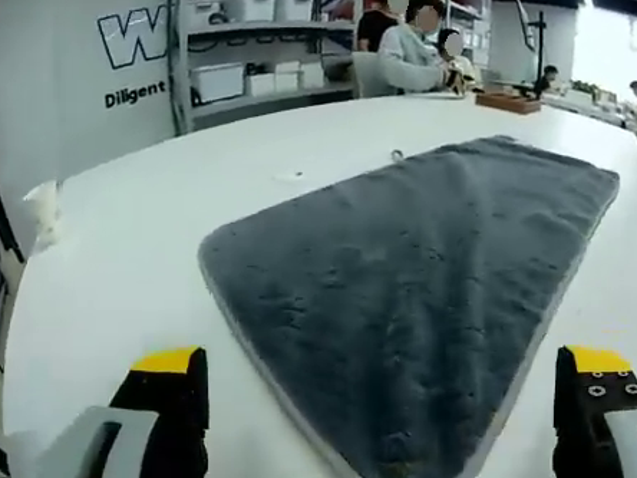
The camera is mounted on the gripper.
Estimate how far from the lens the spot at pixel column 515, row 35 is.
about 158.9 in
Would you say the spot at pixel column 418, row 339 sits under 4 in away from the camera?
no
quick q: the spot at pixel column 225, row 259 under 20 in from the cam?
yes
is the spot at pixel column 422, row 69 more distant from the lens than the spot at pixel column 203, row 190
yes
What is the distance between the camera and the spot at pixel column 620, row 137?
about 31.1 in
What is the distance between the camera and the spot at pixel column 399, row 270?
about 9.8 in
